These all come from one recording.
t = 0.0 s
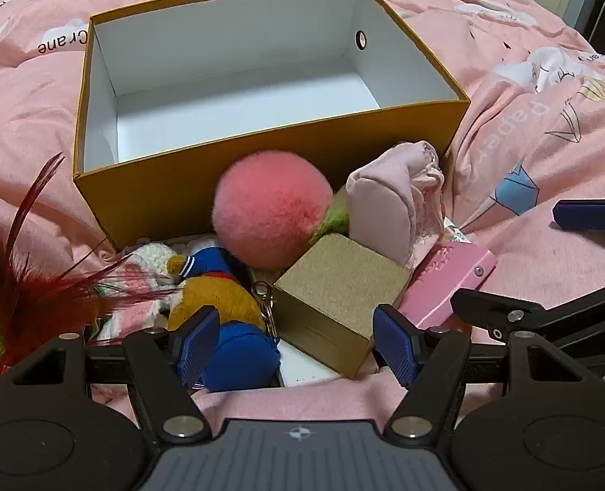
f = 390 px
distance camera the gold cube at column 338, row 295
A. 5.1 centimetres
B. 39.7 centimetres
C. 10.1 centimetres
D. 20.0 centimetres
D.
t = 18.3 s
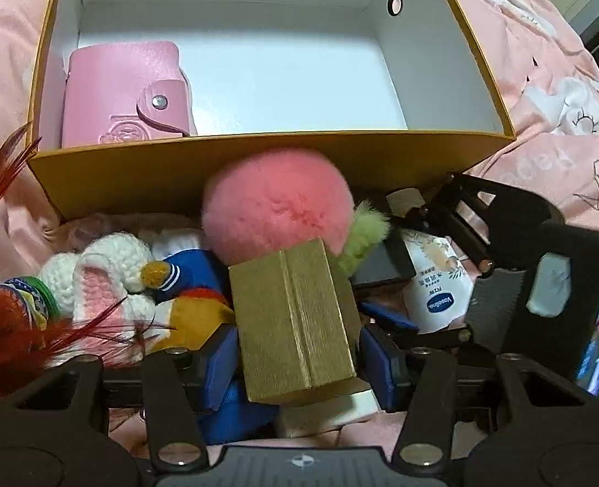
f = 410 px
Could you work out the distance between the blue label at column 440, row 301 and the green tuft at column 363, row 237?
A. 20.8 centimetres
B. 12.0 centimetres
B.
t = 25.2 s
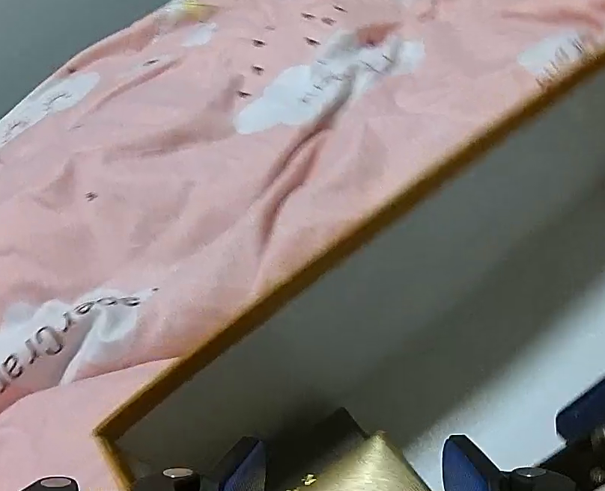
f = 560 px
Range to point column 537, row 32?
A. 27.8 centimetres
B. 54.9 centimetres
B.
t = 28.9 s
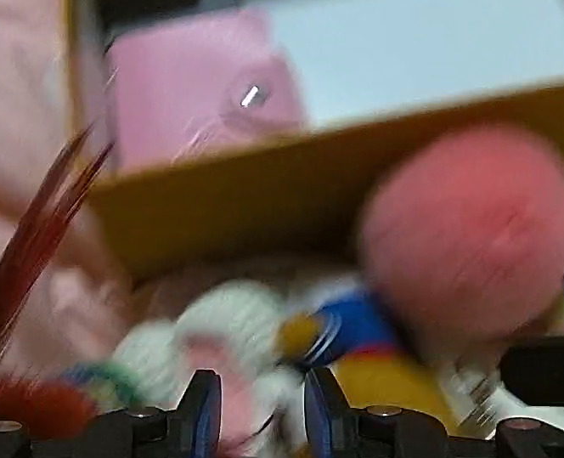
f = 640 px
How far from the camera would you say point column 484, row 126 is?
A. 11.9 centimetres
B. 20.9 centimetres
B.
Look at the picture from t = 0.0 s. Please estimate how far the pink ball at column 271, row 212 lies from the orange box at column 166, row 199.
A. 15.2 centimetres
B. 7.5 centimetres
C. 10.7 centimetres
B.
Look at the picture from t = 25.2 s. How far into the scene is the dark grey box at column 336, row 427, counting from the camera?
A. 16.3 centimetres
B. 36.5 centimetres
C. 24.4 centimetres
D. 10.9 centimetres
C.
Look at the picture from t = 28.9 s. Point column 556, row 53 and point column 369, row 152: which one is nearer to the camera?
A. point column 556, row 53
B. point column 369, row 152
B.
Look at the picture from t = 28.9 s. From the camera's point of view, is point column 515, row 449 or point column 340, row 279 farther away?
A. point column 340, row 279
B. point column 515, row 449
A.
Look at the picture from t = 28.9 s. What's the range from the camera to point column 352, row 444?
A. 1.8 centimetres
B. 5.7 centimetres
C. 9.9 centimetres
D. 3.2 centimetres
C.
